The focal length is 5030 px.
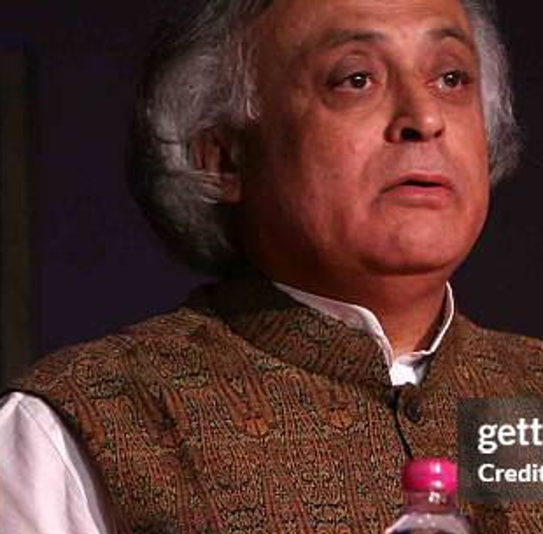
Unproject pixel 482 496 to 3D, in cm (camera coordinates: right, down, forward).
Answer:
(21, 23, 501)

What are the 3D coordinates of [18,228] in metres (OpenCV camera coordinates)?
(-0.33, -0.05, 6.52)

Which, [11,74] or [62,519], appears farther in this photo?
[11,74]

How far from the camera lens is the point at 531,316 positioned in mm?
6920

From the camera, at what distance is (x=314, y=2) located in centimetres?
519

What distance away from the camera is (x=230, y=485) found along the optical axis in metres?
4.77

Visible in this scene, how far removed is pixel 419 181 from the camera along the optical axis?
16.4ft

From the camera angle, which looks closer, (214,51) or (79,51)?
(214,51)

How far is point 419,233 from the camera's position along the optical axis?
195 inches

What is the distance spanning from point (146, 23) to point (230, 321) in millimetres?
1632

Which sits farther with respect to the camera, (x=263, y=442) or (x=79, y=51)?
(x=79, y=51)

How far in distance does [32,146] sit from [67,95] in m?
0.09

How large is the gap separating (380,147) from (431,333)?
11.4 inches

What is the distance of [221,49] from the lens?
5287 mm

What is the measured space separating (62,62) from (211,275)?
4.09 feet

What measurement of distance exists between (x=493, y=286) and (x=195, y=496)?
7.29 ft

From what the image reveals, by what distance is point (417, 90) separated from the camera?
200 inches

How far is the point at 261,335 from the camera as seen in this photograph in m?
5.09

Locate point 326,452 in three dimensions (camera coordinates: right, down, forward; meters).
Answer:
(0.05, 0.18, 4.89)

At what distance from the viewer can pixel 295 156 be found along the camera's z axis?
5122 millimetres

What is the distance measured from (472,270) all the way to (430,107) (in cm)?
191
